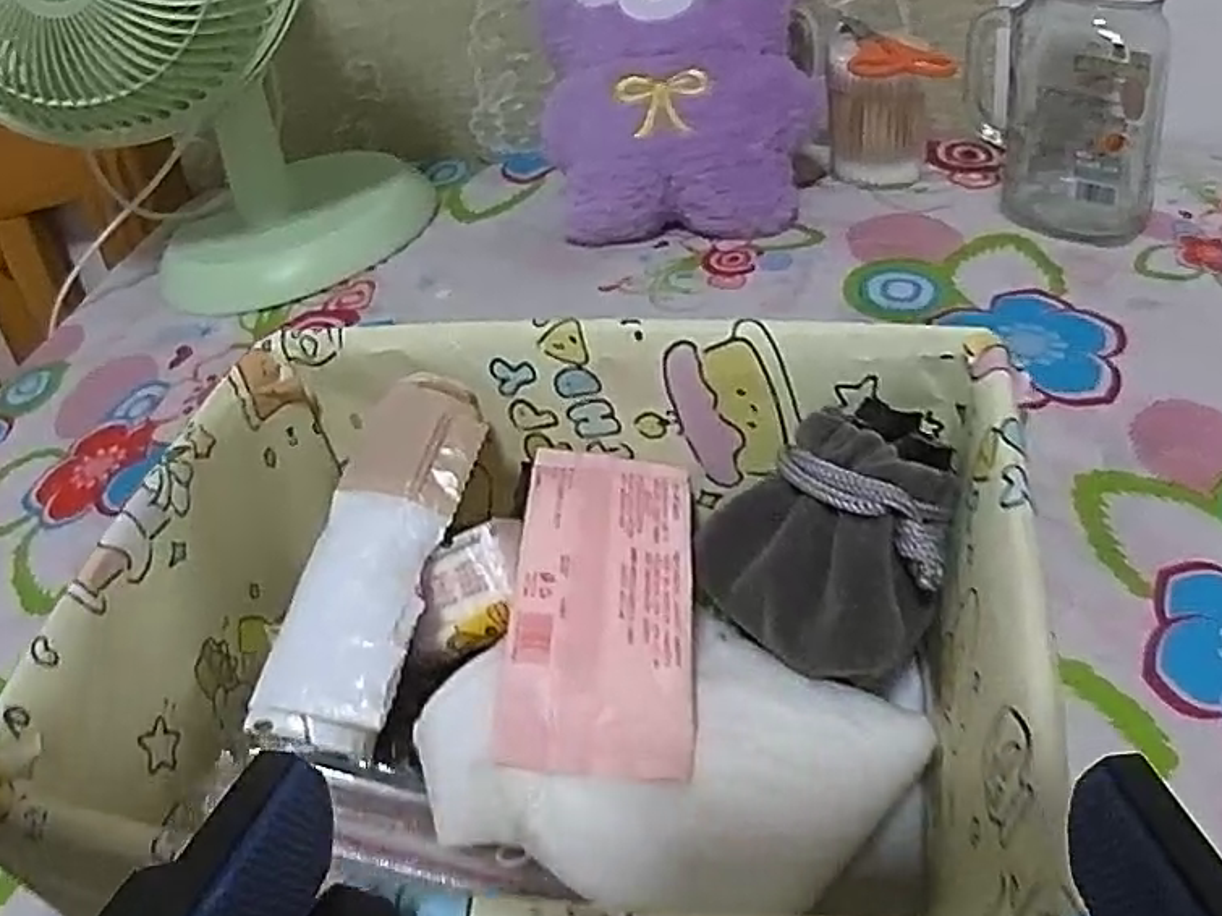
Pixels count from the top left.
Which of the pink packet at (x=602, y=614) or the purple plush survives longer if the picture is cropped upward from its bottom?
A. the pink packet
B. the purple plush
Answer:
B.
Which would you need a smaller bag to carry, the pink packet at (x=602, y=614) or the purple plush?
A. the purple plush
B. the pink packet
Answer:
B.
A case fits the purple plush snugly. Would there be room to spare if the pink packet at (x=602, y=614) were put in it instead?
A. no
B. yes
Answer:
B.
